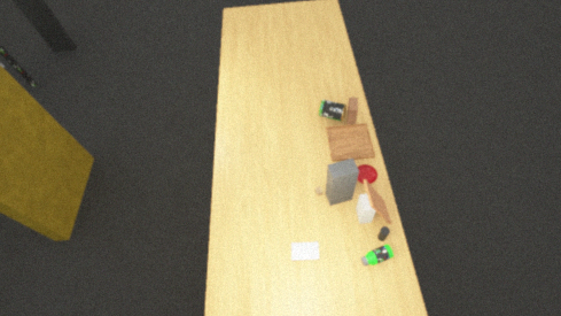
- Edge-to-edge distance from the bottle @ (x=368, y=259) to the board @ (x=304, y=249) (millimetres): 135
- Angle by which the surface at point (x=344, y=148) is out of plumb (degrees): 90
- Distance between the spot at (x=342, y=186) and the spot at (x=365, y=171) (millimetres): 212
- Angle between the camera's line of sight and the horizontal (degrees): 56
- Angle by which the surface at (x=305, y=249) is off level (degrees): 0
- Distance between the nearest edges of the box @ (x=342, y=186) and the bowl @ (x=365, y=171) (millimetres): 44
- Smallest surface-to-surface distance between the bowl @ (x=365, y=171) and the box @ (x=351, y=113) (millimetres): 214
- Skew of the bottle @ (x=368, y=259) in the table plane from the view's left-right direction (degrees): 20
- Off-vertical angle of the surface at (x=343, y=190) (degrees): 0
